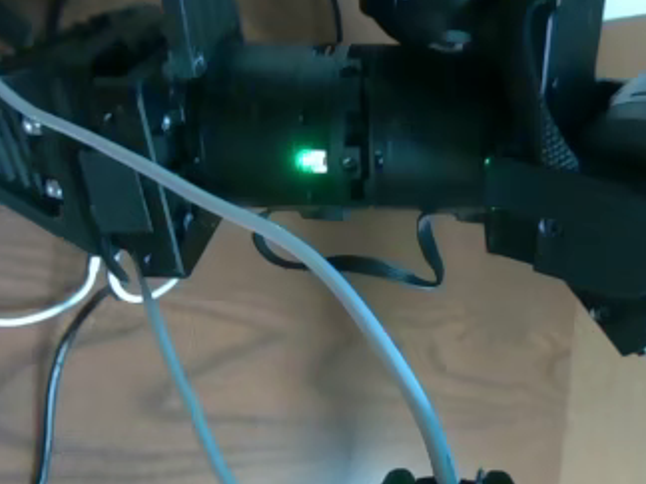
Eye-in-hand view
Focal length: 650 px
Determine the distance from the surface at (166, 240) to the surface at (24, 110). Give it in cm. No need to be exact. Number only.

5

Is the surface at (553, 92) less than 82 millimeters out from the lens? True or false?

false

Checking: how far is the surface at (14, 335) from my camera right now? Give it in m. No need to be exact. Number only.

0.35

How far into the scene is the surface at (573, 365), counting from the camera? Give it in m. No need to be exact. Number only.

0.94

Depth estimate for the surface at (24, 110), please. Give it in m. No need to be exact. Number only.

0.21

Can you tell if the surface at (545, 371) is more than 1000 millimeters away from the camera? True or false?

false

